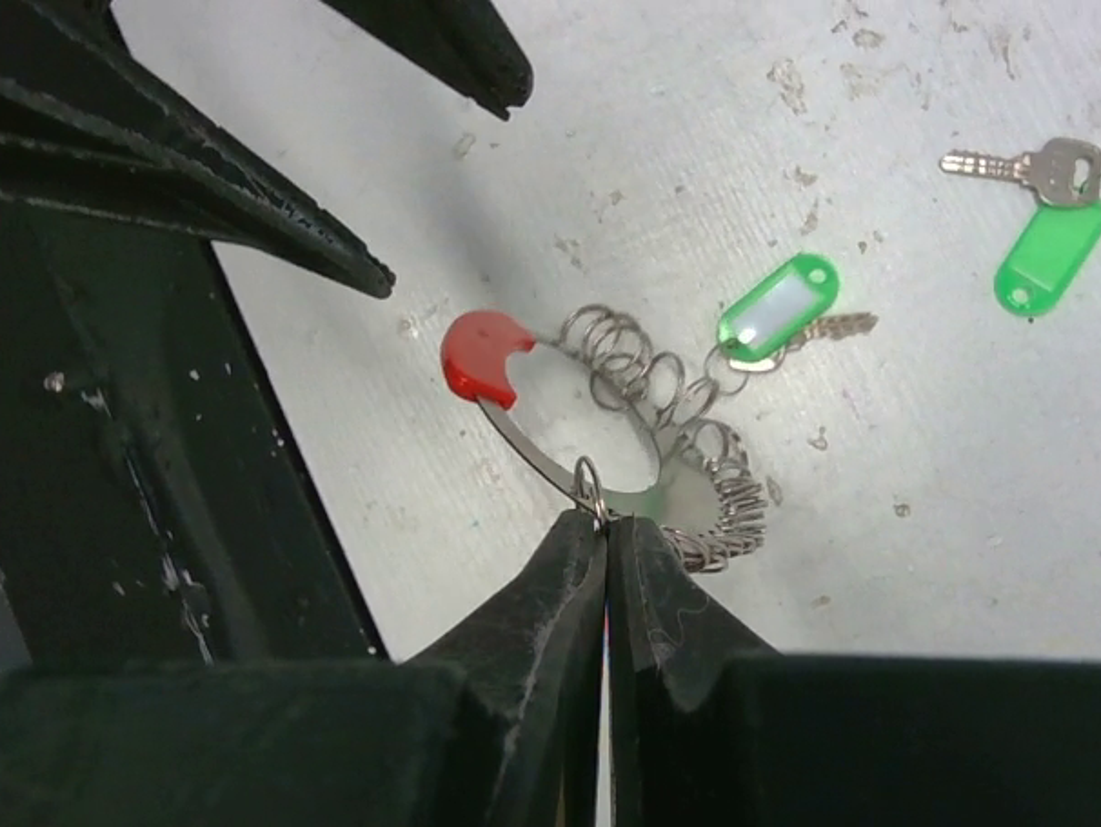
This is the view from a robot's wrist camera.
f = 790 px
If I exchange the positions of the green tag seen at <780, 304> and the keys seen at <1031, 168>, which way does the green tag seen at <780, 304> travel in this photo, left or right?
(A) right (B) left
Answer:
A
Suppose the keys seen at <1031, 168> is to be moved into the green tag seen at <780, 304>'s column of the photo. Is the needed shift toward the right?
(A) no (B) yes
Answer:
A
